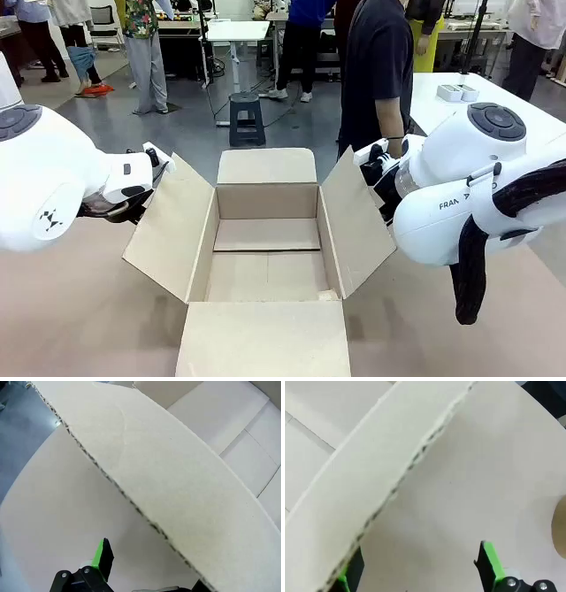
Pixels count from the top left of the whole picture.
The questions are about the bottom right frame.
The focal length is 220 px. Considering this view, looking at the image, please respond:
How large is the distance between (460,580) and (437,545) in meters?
0.057

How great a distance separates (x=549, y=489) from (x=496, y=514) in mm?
108

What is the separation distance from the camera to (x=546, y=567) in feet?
0.915

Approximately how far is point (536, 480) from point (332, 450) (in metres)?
0.291

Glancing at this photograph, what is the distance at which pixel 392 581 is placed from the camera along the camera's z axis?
239mm

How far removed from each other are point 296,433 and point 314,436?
28 mm

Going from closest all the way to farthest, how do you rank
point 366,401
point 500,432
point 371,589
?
1. point 371,589
2. point 366,401
3. point 500,432

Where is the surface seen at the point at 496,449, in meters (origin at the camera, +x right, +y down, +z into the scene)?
(0.102, -0.052, 0.293)

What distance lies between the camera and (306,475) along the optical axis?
0.781 feet

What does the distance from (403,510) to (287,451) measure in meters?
0.171

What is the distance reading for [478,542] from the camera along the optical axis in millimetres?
266

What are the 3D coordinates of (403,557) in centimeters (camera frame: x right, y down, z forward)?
(-2.5, 8.5, 24.6)

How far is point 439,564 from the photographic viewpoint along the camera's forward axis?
253mm

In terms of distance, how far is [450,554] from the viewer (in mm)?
257

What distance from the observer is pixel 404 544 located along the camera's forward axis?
249mm

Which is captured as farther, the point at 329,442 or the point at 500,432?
the point at 500,432

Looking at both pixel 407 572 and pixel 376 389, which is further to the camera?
pixel 376 389

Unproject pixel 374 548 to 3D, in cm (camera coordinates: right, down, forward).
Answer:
(-6.0, 7.4, 24.2)

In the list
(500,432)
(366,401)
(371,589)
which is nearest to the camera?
(371,589)

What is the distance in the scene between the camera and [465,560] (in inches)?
10.20

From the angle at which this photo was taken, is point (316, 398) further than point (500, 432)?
No

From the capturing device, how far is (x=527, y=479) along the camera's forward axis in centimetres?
29.5

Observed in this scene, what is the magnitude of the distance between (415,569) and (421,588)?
26 millimetres
